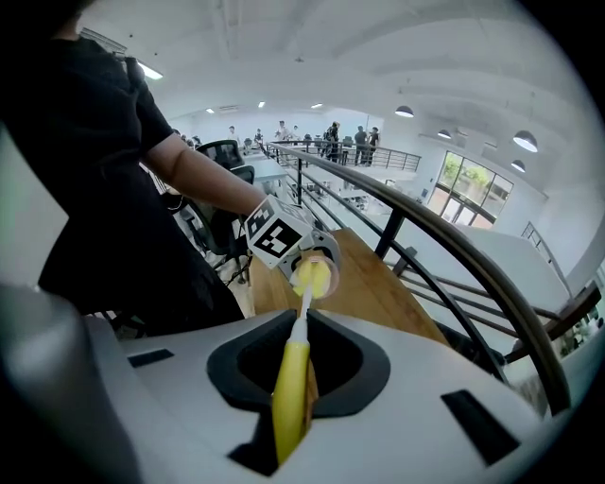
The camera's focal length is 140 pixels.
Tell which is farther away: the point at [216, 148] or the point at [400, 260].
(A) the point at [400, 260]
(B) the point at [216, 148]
(A) the point at [400, 260]
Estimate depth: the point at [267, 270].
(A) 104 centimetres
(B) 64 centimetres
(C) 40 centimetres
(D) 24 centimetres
(B) 64 centimetres
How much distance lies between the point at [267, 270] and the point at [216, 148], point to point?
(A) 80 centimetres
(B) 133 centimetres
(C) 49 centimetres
(A) 80 centimetres
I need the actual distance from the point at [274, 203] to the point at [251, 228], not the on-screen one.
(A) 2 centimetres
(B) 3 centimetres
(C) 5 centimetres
(C) 5 centimetres
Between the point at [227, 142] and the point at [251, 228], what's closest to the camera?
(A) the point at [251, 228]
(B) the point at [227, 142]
(A) the point at [251, 228]
